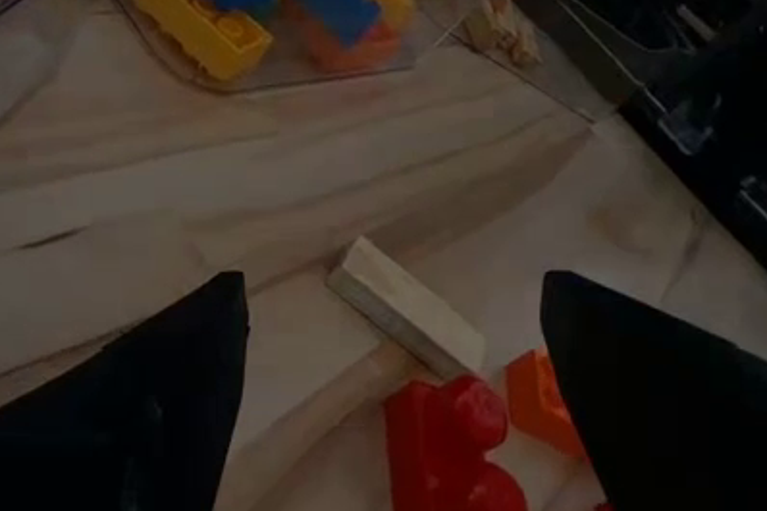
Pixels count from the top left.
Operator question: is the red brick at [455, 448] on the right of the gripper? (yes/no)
yes
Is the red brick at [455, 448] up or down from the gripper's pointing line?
down
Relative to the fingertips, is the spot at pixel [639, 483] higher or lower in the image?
lower
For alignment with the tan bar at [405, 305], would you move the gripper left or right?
right
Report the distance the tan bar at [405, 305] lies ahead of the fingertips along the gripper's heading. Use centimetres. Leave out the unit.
14.9
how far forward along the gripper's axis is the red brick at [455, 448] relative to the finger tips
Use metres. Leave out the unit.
0.085
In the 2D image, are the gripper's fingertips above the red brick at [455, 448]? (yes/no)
yes
